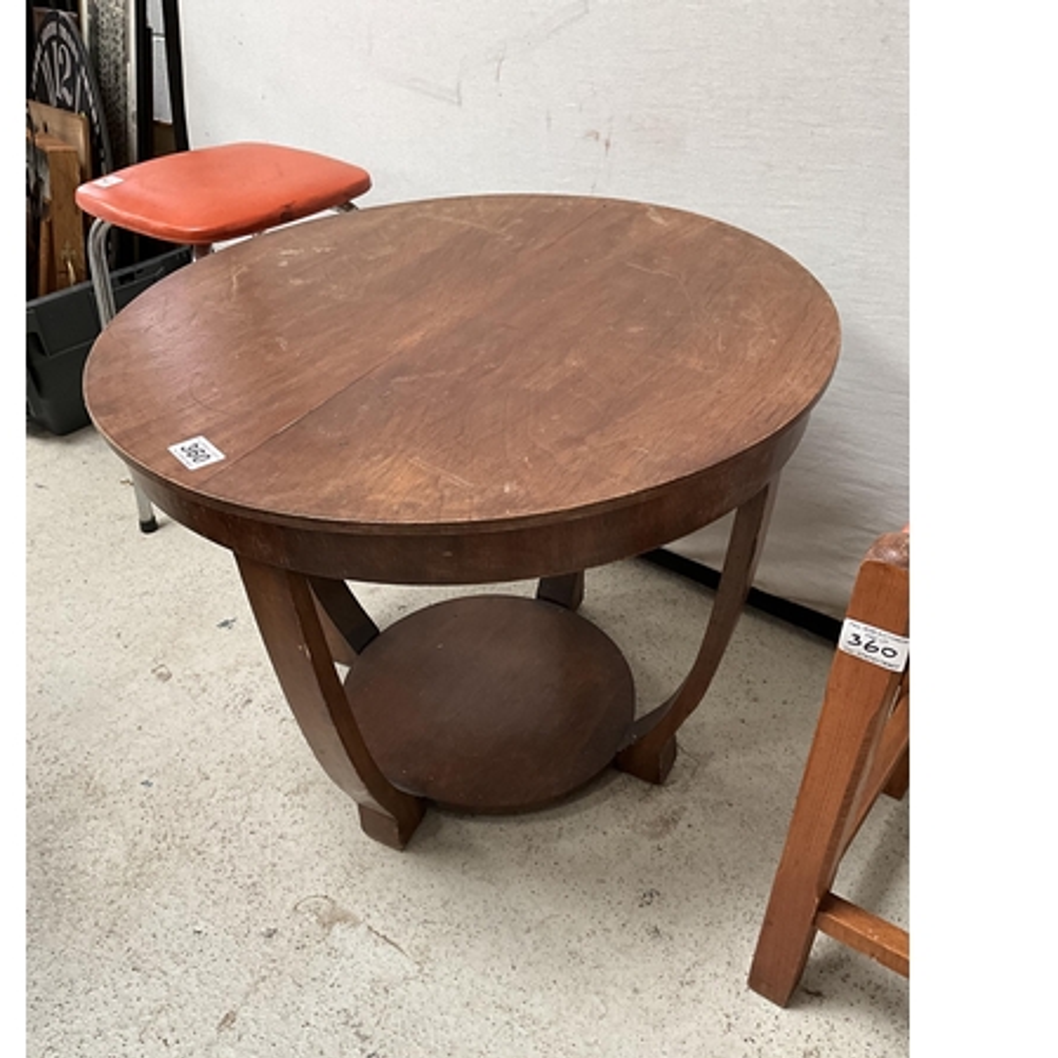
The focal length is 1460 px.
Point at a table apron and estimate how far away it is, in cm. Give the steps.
Pixel: (481, 540)
Endpoints: (161, 507), (774, 479)
Size in pixels = √((774 − 161)² + (507 − 479)²) = 614 px
Physical size ≈ 51.2 cm
Distance from the camera = focal length × physical size / size in pixels = 1460 × 51.2 / 614 = 121.7 cm
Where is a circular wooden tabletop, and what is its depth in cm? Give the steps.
Pixel: (467, 380)
Endpoints: (93, 408), (835, 359)
Size in pixels = √((835 − 93)² + (408 − 359)²) = 744 px
Physical size ≈ 68.0 cm
Distance from the camera = focal length × physical size / size in pixels = 1460 × 68.0 / 744 = 133.4 cm
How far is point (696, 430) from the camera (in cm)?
125.1
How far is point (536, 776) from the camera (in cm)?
168.8
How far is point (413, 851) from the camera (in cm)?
167.2
